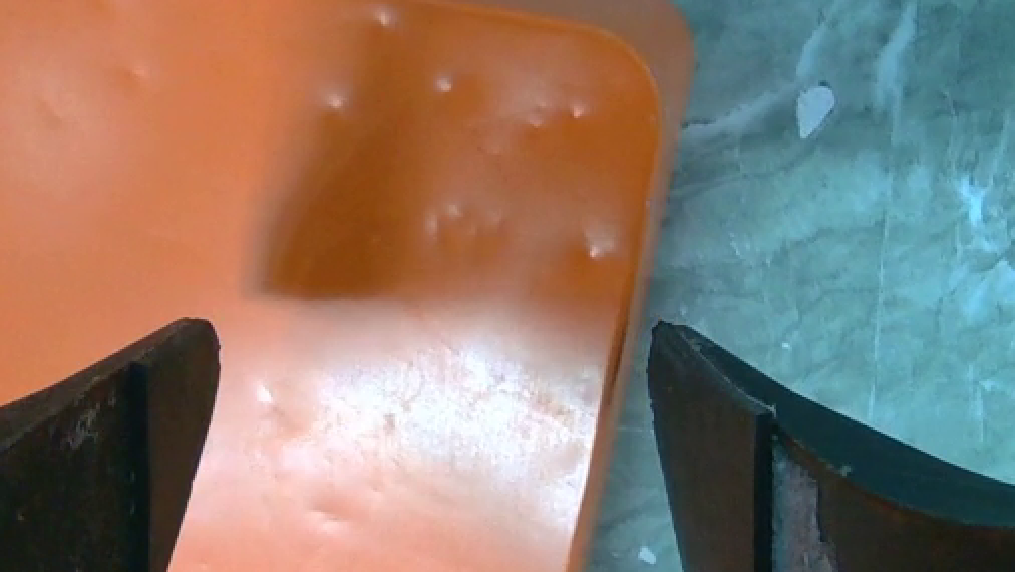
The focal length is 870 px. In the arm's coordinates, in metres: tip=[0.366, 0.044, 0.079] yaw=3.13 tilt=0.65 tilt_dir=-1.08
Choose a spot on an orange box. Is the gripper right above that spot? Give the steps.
Orange box: at (3, 131)
Spot straight below the gripper: (433, 339)
Error right in the picture ≈ -0.087 m
Error up in the picture ≈ 0.031 m
Picture right, in the arm's axes = (cos(yaw), sin(yaw)) = (cos(3.13), sin(3.13)) = (-1.000, 0.012)
Picture up, in the arm's axes = (-sin(yaw), cos(yaw)) = (-0.012, -1.000)
Move = error right * picture right + error up * picture up = -0.087 * (-1.000, 0.012) + 0.031 * (-0.012, -1.000) = (0.087, -0.032) m
Goal = tip + move = (0.366, 0.044) + (0.087, -0.032) = (0.453, 0.012) m
Distance to move = sqrt(0.087^2 + (-0.032)^2) = 0.093 m
Lined up (within 0.02 m)? 0.093 >= 0.02, so no
